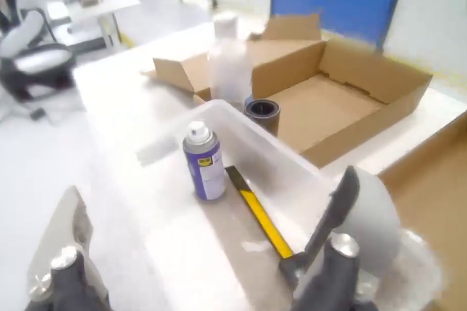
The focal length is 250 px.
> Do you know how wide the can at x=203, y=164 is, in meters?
0.041
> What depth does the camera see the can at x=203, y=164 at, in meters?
0.286
